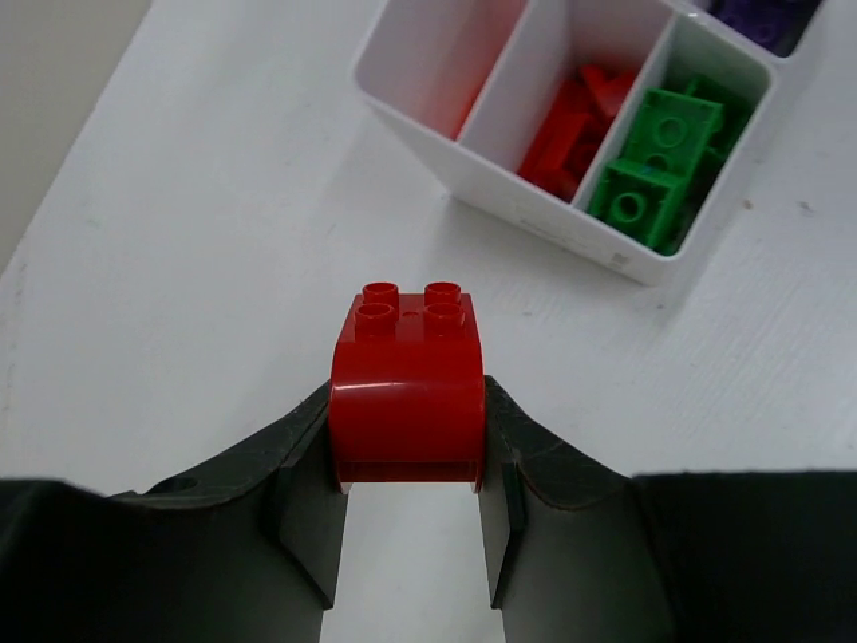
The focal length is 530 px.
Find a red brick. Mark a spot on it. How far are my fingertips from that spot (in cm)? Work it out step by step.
Where the fingertips would meet: pixel (411, 386), depth: about 14.9 cm
Red brick: pixel (409, 382), depth: about 11.1 cm
Ahead = object depth - fingertip depth = 11.1 - 14.9 = -3.8 cm
Right of the fingertips: about 0.1 cm
Down from the fingertips: about -0.5 cm
Distance = sqrt(ahead^2 + right^2 + down^2) = sqrt((-3.8)^2 + 0.1^2 + (-0.5)^2) = 3.8 cm
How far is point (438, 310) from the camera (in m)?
0.131
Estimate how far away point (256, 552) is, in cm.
6.6
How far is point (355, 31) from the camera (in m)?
0.374
